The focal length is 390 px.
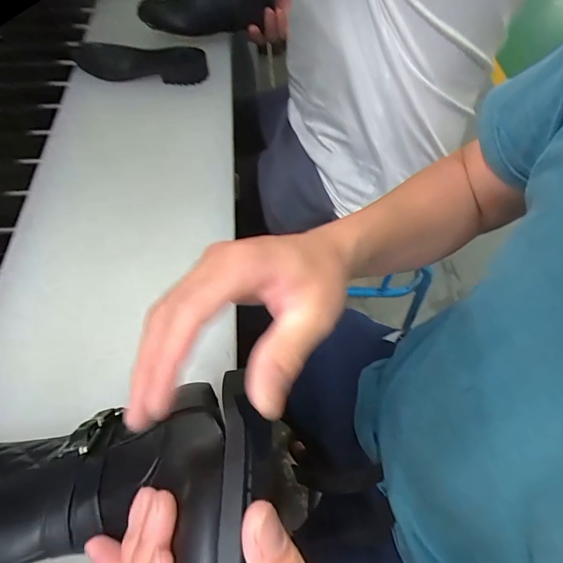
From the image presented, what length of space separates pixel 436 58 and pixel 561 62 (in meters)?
0.229

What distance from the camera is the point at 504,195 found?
36.8 centimetres

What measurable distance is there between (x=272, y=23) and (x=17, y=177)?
469mm

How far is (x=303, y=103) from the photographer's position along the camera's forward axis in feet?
2.199

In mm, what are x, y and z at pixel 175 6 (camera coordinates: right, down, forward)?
(-163, -420, 600)

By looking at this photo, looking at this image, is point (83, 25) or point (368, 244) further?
point (83, 25)

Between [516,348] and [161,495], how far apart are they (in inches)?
8.57

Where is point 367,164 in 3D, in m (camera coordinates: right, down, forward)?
(0.128, -0.173, 0.581)

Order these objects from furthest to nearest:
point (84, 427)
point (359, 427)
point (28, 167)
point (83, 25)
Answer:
1. point (83, 25)
2. point (28, 167)
3. point (359, 427)
4. point (84, 427)

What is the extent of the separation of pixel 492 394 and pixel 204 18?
25.19 inches

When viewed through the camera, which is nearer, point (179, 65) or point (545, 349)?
point (545, 349)

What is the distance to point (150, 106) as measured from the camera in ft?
2.099

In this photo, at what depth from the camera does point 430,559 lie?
35.0cm

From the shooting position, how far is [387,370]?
44.3 cm

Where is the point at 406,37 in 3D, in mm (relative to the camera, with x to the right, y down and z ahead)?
(144, -282, 453)

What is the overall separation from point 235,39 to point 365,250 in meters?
0.554

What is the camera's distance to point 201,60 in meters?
0.588

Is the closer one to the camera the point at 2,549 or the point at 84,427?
the point at 2,549

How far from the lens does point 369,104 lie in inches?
21.15

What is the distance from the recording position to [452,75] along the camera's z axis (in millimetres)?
517

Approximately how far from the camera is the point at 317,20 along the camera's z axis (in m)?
0.516

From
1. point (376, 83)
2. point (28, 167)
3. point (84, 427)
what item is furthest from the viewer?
point (28, 167)

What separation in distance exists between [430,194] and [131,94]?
49.5cm
